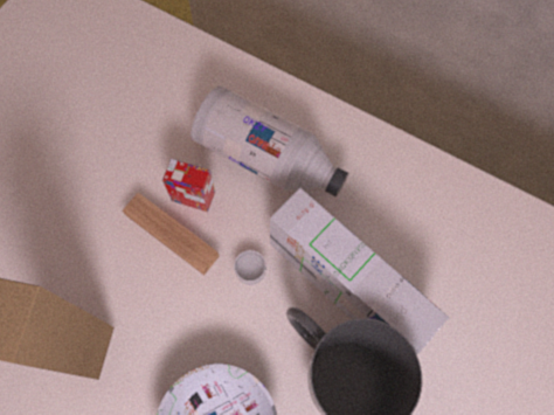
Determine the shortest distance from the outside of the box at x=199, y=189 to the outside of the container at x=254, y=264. 6.3 cm
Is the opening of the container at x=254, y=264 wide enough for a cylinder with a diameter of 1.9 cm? yes
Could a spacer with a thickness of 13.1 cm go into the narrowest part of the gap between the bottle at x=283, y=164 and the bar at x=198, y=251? no
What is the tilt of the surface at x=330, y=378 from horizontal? 0 deg
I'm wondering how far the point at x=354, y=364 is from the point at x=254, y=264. 14.4 cm
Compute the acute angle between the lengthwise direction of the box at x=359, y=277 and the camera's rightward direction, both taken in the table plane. 43 deg
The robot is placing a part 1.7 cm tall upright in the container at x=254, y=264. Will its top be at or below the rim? no
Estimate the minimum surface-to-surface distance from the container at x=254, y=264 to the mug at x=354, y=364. 5.8 cm
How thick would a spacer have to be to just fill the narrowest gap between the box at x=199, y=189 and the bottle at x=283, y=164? 3.2 cm
